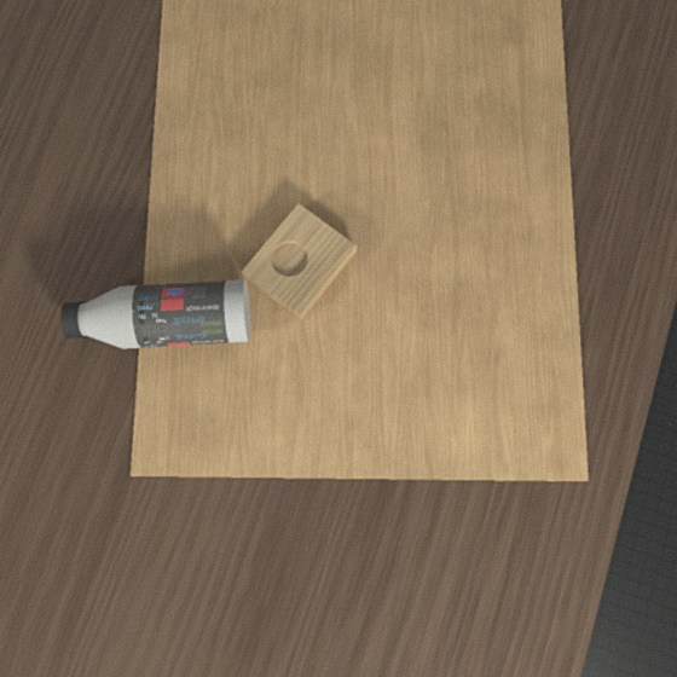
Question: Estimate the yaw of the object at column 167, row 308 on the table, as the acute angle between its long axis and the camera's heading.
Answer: ~86°

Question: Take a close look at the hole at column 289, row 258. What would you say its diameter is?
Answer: ~3 cm

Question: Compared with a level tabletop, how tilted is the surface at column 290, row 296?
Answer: ~1°

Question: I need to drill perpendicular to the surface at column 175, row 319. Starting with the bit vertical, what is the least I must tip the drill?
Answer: ~24°

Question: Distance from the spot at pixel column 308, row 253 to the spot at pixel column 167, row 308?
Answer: ~13 cm

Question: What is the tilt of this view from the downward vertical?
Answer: ~12°

